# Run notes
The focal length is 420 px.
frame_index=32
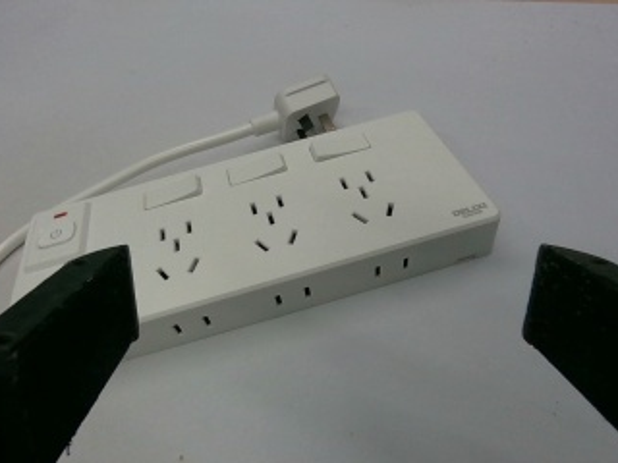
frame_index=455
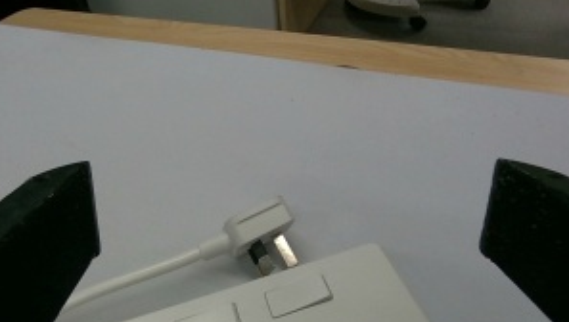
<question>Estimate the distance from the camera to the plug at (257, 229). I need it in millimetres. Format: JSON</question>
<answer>{"answer_mm": 219}</answer>
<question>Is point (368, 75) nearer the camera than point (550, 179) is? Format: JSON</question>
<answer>{"answer": false}</answer>
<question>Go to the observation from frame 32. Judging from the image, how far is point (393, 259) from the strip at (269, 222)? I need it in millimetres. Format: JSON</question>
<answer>{"answer_mm": 57}</answer>
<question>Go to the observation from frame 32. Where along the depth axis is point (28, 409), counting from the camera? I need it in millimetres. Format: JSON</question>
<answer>{"answer_mm": 58}</answer>
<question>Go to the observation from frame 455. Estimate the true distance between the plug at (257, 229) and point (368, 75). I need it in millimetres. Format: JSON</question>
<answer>{"answer_mm": 214}</answer>
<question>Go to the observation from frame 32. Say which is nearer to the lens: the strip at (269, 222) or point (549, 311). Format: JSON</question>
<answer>{"answer": "point (549, 311)"}</answer>
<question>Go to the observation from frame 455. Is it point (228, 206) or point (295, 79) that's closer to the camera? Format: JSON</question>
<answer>{"answer": "point (228, 206)"}</answer>
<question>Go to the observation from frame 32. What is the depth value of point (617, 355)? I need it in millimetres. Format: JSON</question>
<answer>{"answer_mm": 75}</answer>
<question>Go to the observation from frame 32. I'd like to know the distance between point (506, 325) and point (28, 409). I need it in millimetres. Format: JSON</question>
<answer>{"answer_mm": 165}</answer>
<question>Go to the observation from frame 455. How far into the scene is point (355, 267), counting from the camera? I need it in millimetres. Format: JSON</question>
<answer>{"answer_mm": 209}</answer>
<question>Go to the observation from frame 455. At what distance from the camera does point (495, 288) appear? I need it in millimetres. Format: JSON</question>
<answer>{"answer_mm": 224}</answer>
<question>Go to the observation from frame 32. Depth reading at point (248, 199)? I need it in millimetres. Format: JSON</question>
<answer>{"answer_mm": 199}</answer>
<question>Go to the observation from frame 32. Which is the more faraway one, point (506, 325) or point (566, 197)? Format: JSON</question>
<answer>{"answer": "point (566, 197)"}</answer>
